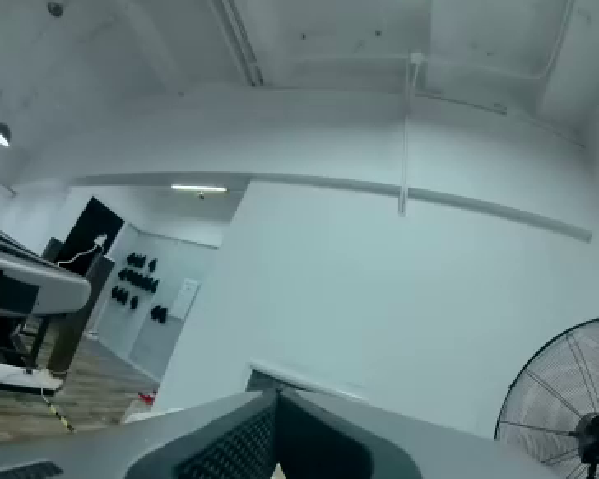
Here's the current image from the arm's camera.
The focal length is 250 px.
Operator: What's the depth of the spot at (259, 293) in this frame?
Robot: 124.6 centimeters
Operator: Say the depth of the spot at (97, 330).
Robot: 338.7 centimeters
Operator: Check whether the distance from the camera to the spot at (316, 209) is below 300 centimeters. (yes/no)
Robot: yes
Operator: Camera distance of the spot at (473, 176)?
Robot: 127.9 centimeters
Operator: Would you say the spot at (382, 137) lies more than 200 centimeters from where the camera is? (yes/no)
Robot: no
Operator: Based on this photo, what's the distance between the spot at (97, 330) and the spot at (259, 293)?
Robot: 411.7 centimeters
